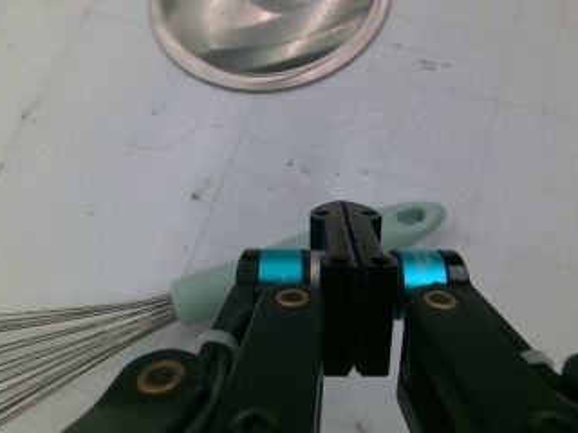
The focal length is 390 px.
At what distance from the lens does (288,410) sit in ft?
0.156

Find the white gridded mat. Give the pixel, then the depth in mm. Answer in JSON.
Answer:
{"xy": [555, 136], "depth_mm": 195}

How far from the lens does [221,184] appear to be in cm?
20.6

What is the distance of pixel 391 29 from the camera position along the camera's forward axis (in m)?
0.224

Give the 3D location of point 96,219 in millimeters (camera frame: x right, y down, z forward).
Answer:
(-100, 1, 207)

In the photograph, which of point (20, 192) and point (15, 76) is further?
point (15, 76)

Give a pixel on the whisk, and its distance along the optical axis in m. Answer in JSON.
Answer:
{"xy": [208, 294], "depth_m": 0.168}

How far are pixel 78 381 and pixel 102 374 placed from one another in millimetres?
11

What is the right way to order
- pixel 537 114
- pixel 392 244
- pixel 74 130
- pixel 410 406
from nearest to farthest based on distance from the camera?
pixel 410 406
pixel 392 244
pixel 537 114
pixel 74 130

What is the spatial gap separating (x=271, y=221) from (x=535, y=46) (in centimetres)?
17.7

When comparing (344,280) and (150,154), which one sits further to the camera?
(150,154)

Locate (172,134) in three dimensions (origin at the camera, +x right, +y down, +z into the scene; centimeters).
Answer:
(-6.4, -4.5, 21.7)

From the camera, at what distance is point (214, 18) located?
0.232m

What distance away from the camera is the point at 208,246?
0.196 m

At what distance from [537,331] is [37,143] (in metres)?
0.275

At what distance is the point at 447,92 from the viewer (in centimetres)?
20.9

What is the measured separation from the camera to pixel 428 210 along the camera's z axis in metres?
0.178

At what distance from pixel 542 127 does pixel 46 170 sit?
0.267 meters

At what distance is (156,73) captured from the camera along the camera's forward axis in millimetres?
231
